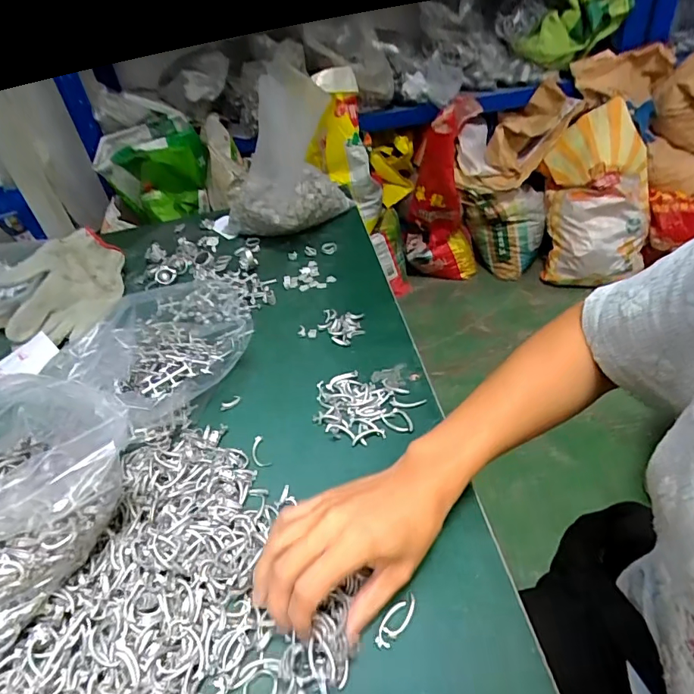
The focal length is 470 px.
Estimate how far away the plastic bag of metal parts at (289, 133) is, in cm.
64.9
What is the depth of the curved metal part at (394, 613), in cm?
30.5
